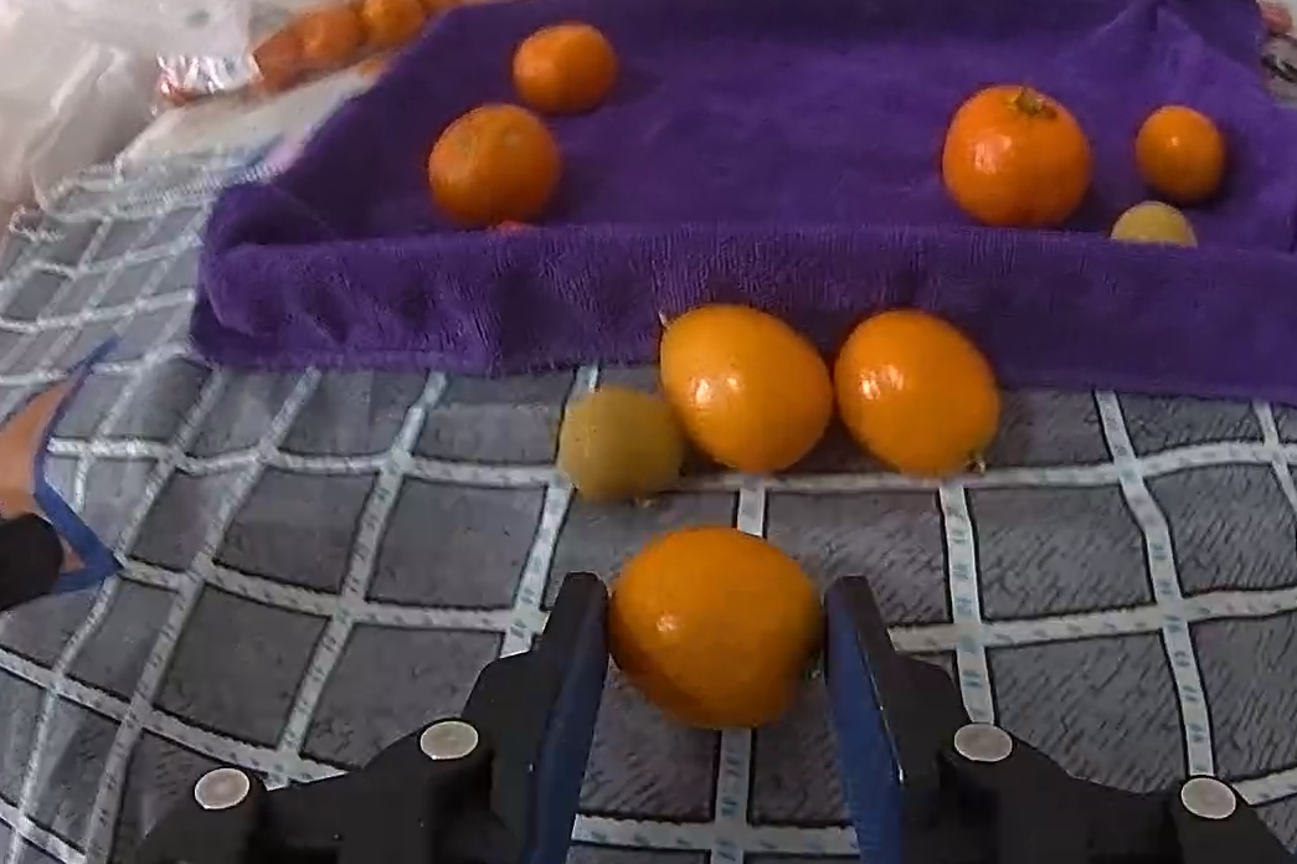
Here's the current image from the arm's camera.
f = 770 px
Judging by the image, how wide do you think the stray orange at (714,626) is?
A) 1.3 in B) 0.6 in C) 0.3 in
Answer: A
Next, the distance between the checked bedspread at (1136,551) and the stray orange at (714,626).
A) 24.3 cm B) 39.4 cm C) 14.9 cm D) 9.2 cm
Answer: D
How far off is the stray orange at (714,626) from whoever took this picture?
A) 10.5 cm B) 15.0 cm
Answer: A
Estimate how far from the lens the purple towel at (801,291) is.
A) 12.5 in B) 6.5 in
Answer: B
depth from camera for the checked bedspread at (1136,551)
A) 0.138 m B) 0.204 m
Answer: A
